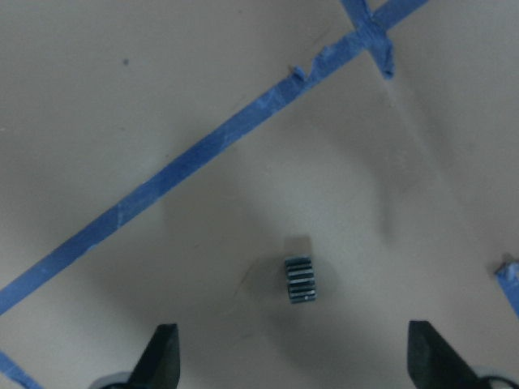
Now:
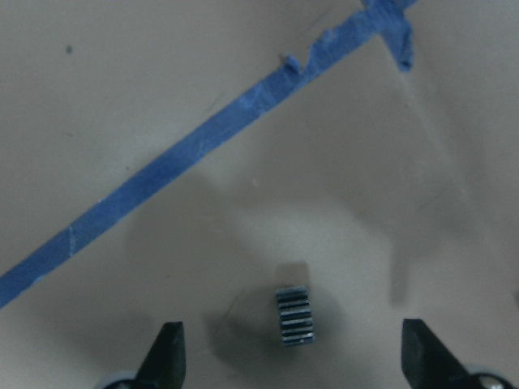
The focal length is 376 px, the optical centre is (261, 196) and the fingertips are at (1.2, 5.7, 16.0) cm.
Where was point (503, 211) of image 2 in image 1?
[473, 193]
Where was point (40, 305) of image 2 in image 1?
[92, 269]
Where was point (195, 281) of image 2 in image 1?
[218, 251]
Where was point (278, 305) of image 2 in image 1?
[287, 269]
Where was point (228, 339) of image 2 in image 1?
[244, 302]
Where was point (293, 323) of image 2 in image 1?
[299, 282]
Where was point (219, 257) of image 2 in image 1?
[238, 230]
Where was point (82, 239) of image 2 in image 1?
[128, 214]
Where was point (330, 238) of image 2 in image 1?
[329, 215]
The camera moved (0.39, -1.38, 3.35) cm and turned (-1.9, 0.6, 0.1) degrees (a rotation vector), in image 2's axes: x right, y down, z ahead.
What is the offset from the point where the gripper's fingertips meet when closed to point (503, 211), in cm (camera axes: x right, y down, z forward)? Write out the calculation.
Same point in image 1: (473, 193)
Lens distortion: small
With the camera's turn undone = (473, 193) rotated by (1.9, -0.6, -0.1) degrees = (468, 180)
Shift in x = 468 − 503 = -35 px
Pixels from centre = 468 − 261 = 207 px
Depth = (focal length × move right − pixels from centre × move ahead) ÷ shift = (376 × 0.39 − 207 × 3.35) ÷ (-35) = (146.64 − 693.45) ÷ (-35) = -546.81 ÷ (-35) = 15.6 cm
Right of the camera = (x − centre x) × depth ÷ focal length = (503 − 261) × 15.6 ÷ 376 = 10.0 cm
Down from the camera = (y − centre y) × depth ÷ focal length = (211 − 196) × 15.6 ÷ 376 = 0.6 cm
From the fingertips = (right, down, depth) − fingertips = (10.0, 0.6, 15.6) − (1.2, 5.7, 16.0) = (8.8, -5.1, -0.4) cm
Would the fingertips close on that exact spot? no
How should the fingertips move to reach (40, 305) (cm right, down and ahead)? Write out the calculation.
Same point in image 1: (92, 269)
Lens distortion: small
With the camera's turn undone = (92, 269) rotated by (1.9, -0.6, -0.1) degrees = (88, 257)
Shift in x = 88 − 40 = 48 px
Pixels from centre = 88 − 261 = -173 px
Depth = (focal length × move right − pixels from centre × move ahead) ÷ shift = (376 × 0.39 − (-173) × 3.35) ÷ 48 = (146.64 − (-579.55)) ÷ 48 = 726.19 ÷ 48 = 15.1 cm
Right of the camera = (x − centre x) × depth ÷ focal length = (40 − 261) × 15.1 ÷ 376 = -8.9 cm
Down from the camera = (y − centre y) × depth ÷ focal length = (305 − 196) × 15.1 ÷ 376 = 4.4 cm
From the fingertips = (right, down, depth) − fingertips = (-8.9, 4.4, 15.1) − (1.2, 5.7, 16.0) = (-10.1, -1.3, -0.9) cm
Would the fingertips close on that exact spot? no
